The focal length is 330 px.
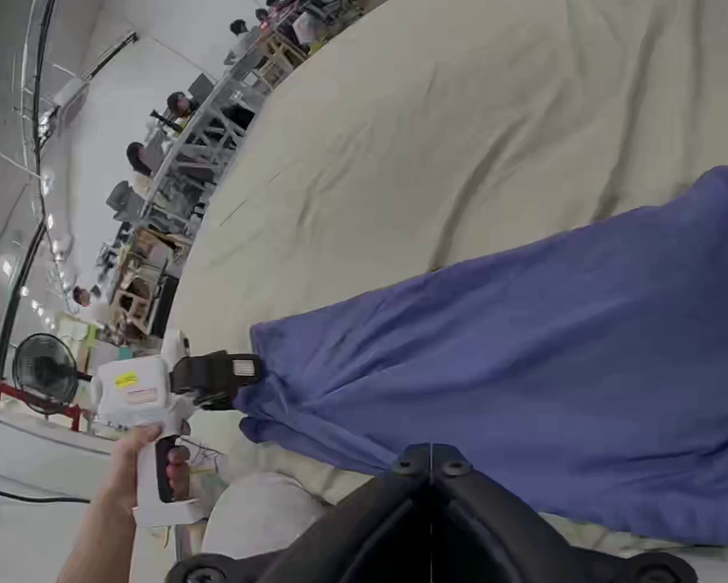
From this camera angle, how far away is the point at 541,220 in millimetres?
219

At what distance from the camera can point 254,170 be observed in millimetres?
874

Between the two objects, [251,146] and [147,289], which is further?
[147,289]

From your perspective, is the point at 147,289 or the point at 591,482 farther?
the point at 147,289

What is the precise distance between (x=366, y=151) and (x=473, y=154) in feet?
0.64

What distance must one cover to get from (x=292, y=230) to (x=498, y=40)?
1.391 ft

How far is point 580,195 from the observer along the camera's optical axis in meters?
0.20

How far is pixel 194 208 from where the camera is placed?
2.69 metres

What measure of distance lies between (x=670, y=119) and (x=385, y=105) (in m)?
0.41

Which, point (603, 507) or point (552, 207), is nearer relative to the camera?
point (603, 507)

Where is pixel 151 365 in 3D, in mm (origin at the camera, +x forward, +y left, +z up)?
(328, 251, -81)

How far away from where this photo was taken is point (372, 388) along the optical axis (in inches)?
10.44

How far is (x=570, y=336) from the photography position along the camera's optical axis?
0.558 feet

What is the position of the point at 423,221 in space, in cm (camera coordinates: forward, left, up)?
(30.9, -5.7, 6.9)

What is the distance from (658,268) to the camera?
13.8 cm

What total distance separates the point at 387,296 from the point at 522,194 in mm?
147

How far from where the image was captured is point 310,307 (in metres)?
0.39
